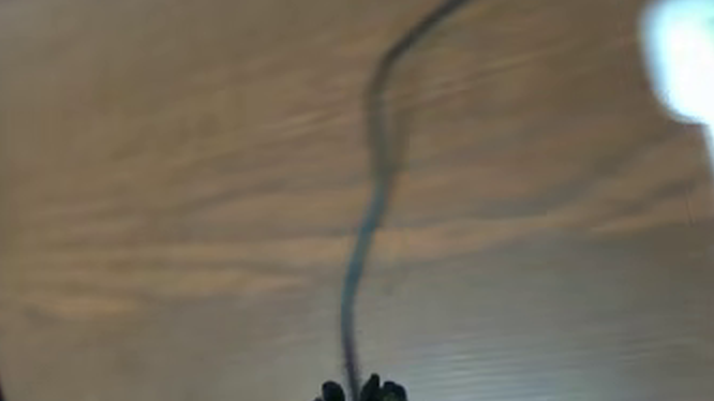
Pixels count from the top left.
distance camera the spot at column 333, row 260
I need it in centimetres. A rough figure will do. 37 cm.
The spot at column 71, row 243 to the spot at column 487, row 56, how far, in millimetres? 277 mm.
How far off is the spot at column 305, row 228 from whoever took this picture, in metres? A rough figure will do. 0.37 m.
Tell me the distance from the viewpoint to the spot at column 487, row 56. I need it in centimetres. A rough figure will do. 34 cm.
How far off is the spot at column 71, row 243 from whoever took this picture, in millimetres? 432 mm.
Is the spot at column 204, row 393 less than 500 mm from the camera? Yes.
